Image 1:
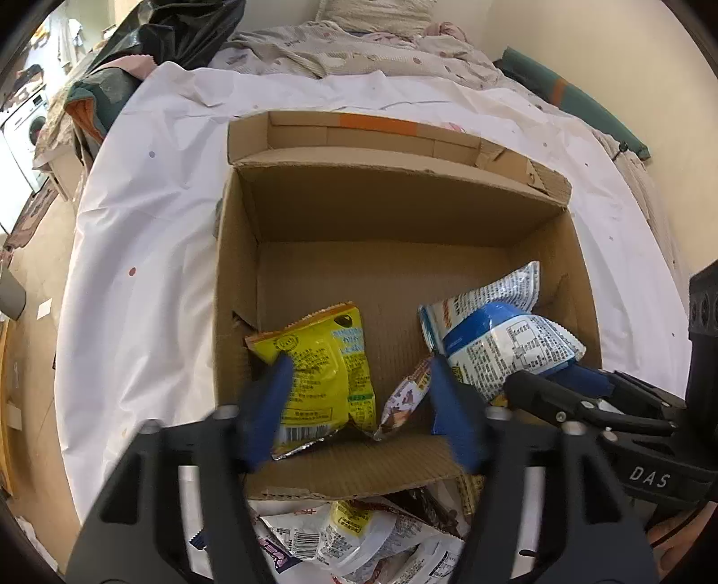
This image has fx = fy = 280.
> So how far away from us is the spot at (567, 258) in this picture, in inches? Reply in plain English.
In this image, the depth of the spot at (567, 258) is roughly 8.0 inches.
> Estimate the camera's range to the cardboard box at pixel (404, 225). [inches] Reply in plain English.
Relative to the camera, the cardboard box at pixel (404, 225) sits at a depth of 9.0 inches.
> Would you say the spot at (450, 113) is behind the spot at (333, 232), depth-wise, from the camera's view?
yes
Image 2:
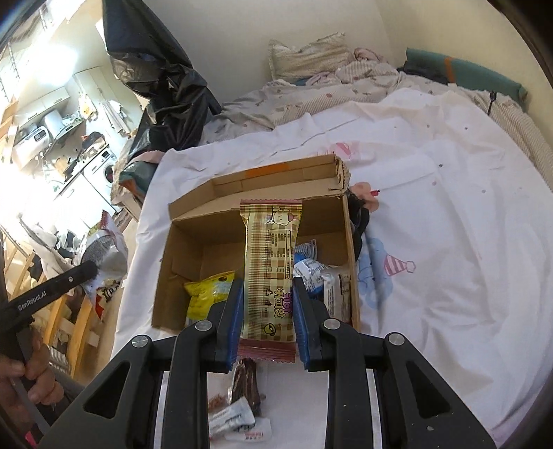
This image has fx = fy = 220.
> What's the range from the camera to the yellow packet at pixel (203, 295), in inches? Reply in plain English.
The camera's distance to the yellow packet at pixel (203, 295) comes out to 12.0 inches.
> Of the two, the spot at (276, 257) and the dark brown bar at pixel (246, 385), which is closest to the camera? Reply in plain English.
Measured from the camera, the closer of the spot at (276, 257) and the dark brown bar at pixel (246, 385) is the spot at (276, 257).
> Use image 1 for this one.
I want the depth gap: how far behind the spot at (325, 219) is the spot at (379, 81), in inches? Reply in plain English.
From the camera, the spot at (379, 81) is more distant than the spot at (325, 219) by 13.7 inches.
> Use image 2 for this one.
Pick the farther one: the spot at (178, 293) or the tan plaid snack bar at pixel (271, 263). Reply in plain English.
Between the spot at (178, 293) and the tan plaid snack bar at pixel (271, 263), the more distant from the lens is the spot at (178, 293).
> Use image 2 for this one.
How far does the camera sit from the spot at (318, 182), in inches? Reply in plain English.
The camera is separated from the spot at (318, 182) by 14.9 inches.
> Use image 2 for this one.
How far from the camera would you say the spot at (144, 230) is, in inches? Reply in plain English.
The camera's distance to the spot at (144, 230) comes out to 19.7 inches.
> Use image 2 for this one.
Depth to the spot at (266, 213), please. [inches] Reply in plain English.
Looking through the camera, the spot at (266, 213) is about 4.9 inches away.
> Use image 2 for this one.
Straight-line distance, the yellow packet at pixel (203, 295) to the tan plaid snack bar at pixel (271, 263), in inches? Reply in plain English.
The real-world distance between the yellow packet at pixel (203, 295) and the tan plaid snack bar at pixel (271, 263) is approximately 9.3 inches.
